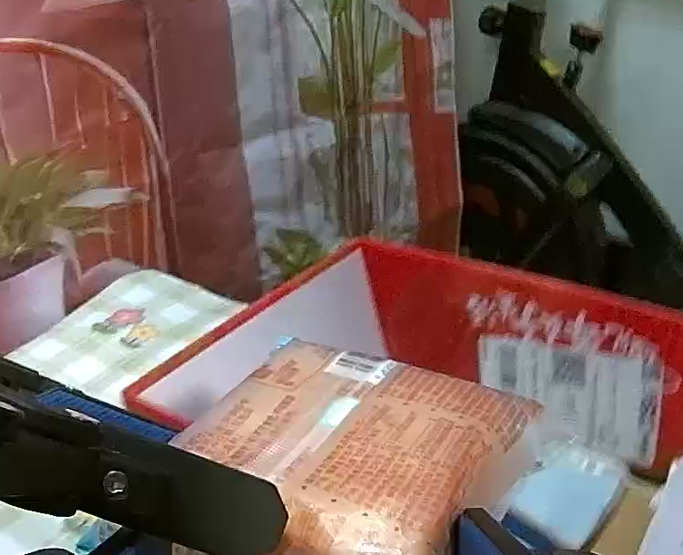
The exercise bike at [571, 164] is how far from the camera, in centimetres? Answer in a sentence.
In camera coordinates, the exercise bike at [571, 164] has a depth of 105.3 centimetres.
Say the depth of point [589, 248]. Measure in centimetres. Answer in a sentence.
Looking through the camera, point [589, 248] is about 108.6 centimetres away.
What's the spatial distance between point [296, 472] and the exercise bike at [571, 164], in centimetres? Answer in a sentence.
The straight-line distance between point [296, 472] and the exercise bike at [571, 164] is 101.2 centimetres.
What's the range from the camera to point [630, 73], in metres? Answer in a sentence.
Along the camera's viewing axis, point [630, 73] is 1.198 metres out.
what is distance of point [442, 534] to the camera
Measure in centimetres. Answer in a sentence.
Seen from the camera, point [442, 534] lies at a depth of 13.3 centimetres.
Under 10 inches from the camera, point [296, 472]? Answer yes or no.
Yes
